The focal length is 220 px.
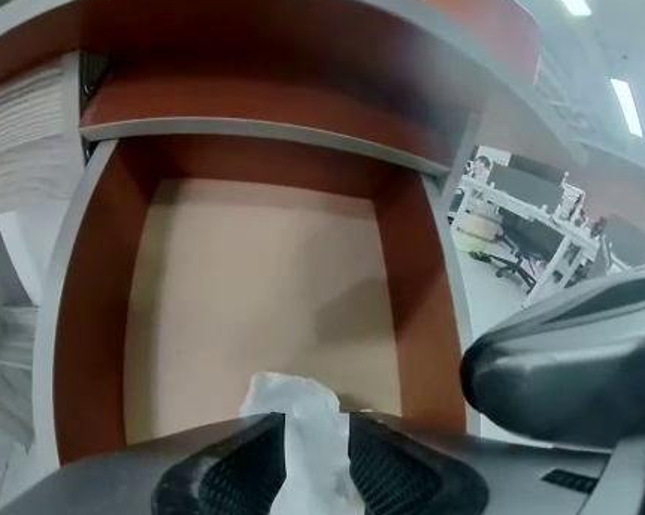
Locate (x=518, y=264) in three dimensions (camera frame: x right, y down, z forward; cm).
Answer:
(208.9, -0.5, 198.3)

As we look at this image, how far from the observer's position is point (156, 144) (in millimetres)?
119

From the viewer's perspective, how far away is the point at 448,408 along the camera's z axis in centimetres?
9.2

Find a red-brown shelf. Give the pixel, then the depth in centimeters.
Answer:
(259,103), 9.6 centimeters

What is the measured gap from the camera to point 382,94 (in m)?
0.108

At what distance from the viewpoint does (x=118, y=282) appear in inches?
3.79

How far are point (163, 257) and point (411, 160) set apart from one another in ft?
0.521

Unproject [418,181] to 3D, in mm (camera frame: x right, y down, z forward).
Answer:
(63, -51, 142)

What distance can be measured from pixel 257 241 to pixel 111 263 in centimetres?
8.7

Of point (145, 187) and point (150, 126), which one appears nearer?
point (150, 126)

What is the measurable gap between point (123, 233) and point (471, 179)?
285.5 cm

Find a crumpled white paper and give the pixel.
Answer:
(312, 457)

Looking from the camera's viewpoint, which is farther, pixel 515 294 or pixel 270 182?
pixel 515 294

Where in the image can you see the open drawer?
(90,320)

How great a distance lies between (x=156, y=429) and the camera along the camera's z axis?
0.081 m

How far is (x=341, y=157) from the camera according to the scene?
0.153 metres

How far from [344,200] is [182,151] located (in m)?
0.122

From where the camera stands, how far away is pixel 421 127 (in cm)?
11.9

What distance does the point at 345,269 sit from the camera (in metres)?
0.157

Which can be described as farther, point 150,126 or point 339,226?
point 339,226
